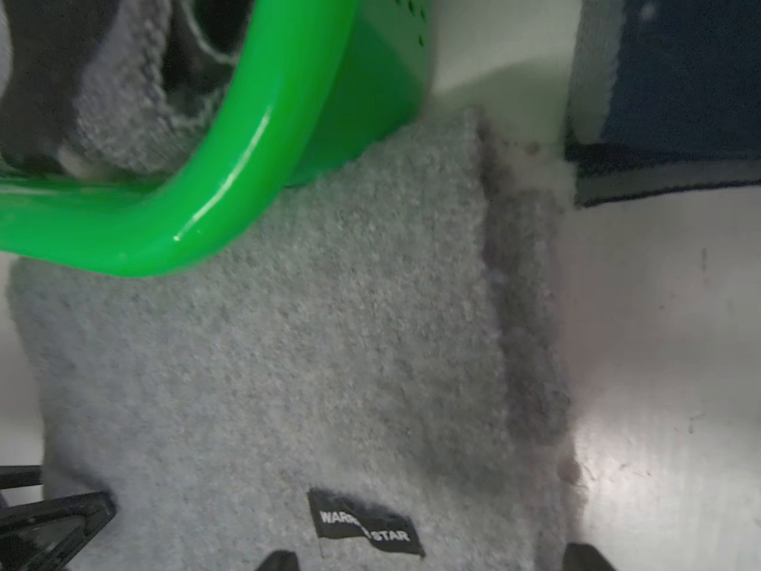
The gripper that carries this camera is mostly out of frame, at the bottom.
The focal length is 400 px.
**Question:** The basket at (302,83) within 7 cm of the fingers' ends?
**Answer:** Nope.

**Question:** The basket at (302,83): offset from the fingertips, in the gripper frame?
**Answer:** Left 1.8 cm / up 9.1 cm / forward 1.0 cm.

